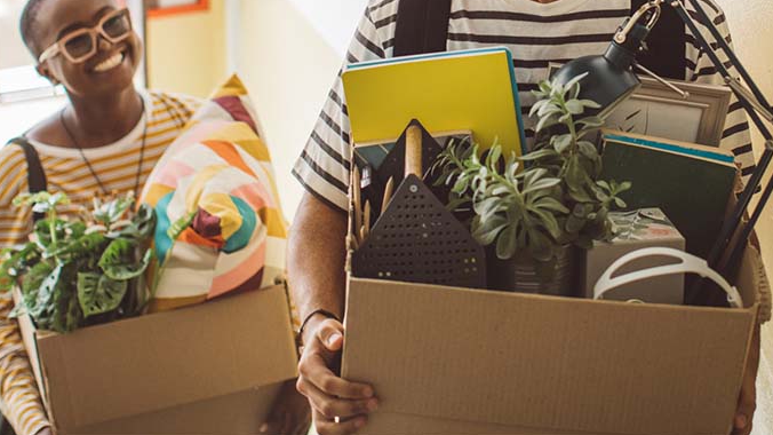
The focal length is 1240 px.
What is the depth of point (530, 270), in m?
1.24
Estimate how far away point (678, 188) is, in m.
1.35
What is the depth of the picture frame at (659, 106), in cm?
142.9
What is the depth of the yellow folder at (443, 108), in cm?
136.7
